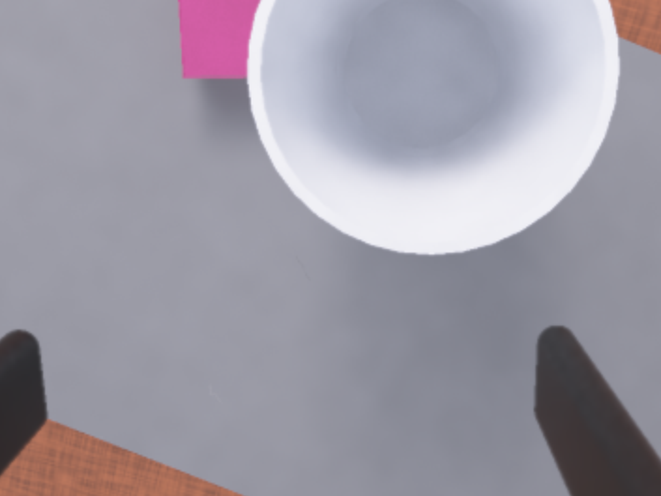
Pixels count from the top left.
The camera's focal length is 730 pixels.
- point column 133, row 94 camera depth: 27.5 cm.
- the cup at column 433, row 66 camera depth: 25.8 cm.
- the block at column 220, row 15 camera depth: 24.5 cm.
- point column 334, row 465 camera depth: 30.6 cm.
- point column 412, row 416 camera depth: 29.7 cm.
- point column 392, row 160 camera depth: 24.6 cm.
